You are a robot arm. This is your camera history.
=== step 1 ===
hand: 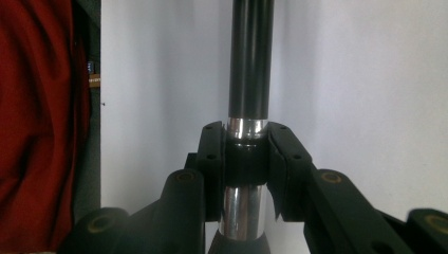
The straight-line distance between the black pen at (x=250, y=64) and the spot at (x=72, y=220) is 26.3 cm.
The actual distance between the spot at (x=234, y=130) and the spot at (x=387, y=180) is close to 10.6 cm.
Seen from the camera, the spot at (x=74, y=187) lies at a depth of 23.0 cm.
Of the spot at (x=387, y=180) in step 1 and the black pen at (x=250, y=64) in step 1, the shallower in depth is the black pen at (x=250, y=64) in step 1.
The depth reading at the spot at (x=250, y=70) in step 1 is 7.8 cm.
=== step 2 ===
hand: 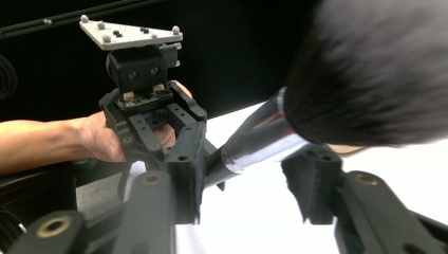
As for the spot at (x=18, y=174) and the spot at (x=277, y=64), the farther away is the spot at (x=277, y=64).
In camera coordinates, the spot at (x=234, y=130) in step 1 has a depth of 8.5 cm.
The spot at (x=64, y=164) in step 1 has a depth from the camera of 21.0 cm.
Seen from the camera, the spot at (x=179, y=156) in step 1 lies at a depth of 14.7 cm.
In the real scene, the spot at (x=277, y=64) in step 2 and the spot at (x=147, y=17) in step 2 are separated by 46.4 cm, point to point.
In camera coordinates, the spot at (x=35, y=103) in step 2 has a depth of 67.2 cm.
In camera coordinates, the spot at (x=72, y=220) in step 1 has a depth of 24.0 cm.
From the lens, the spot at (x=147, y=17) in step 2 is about 67.1 cm away.
